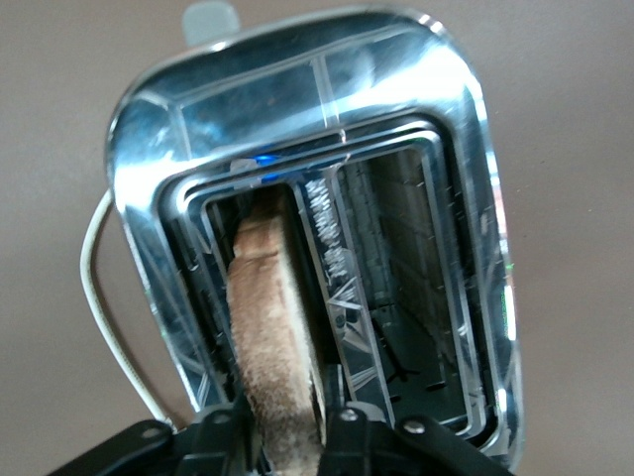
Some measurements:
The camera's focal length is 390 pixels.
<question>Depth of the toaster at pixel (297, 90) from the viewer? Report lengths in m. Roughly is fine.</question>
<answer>Its depth is about 0.14 m.</answer>
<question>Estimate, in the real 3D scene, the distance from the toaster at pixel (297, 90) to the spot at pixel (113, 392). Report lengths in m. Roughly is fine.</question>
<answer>Best guess: 0.35 m.</answer>
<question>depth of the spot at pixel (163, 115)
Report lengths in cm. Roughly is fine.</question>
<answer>The camera is 13 cm from the spot at pixel (163, 115).</answer>
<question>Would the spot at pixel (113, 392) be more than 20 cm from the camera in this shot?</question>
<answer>yes</answer>
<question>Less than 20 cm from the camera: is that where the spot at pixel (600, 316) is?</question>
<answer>no</answer>
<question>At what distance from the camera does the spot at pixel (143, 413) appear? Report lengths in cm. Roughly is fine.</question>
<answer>The depth is 36 cm.</answer>
